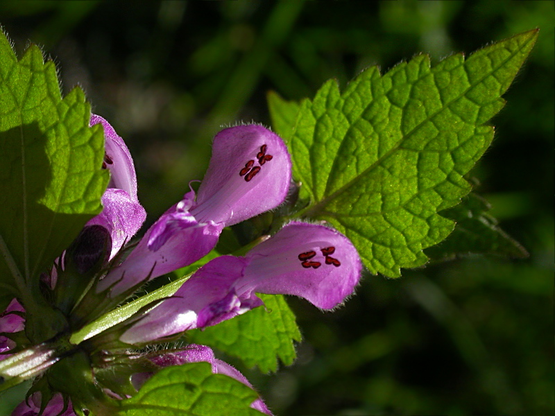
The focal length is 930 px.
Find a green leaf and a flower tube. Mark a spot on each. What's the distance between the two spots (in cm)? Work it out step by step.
Green leaf: pixel (399, 148), depth ≈ 10.3 cm
Flower tube: pixel (259, 272), depth ≈ 9.5 cm
Difference across the image ≈ 2.0 cm
Depth difference = 10.3 − 9.5 = 0.8 cm
Straight-line distance = √(difference across the image² + depth difference²) = √(2.0² + 0.8²) = 2.2 cm
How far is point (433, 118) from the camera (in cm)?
10.1
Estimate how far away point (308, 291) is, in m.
0.096
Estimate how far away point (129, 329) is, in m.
0.094
